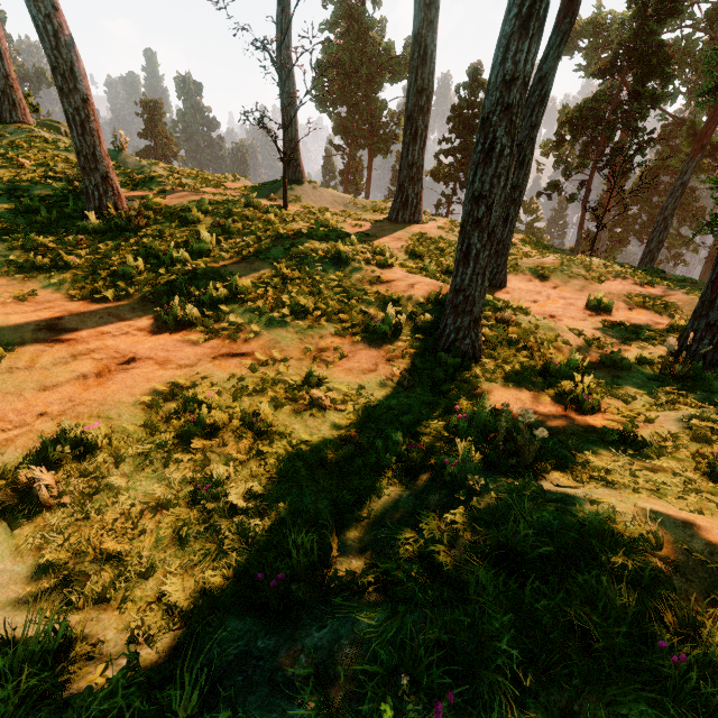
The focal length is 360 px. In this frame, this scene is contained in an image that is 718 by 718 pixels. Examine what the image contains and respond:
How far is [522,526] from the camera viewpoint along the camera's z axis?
244 cm

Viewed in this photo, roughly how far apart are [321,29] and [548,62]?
5348 centimetres

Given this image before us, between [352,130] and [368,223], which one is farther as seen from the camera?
[352,130]

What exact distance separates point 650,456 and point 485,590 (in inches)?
122

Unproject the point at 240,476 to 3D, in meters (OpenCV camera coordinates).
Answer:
(-1.30, 1.28, 3.93)

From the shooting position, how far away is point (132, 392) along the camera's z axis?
16.9ft

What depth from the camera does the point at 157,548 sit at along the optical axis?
3141 millimetres

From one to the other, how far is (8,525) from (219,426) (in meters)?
2.02

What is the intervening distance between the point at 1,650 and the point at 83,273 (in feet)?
27.4

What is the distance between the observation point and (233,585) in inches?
112

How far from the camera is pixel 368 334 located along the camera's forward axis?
23.1ft

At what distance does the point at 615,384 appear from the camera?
19.9ft

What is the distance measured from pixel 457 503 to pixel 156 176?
55.2 feet

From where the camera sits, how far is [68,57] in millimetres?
8852

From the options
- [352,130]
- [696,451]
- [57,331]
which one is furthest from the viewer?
[352,130]

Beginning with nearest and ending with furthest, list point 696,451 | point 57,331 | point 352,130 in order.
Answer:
point 696,451
point 57,331
point 352,130

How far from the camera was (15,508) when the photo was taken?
11.1 feet

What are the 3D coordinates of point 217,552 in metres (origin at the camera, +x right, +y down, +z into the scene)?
(-1.22, 1.66, 3.09)

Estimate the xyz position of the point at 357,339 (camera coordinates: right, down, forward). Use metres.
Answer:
(-0.03, -0.38, 7.02)

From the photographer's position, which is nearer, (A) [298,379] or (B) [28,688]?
(B) [28,688]

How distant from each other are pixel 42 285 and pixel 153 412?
5.31m

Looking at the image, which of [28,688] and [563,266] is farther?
[563,266]

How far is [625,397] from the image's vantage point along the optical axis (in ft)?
18.7
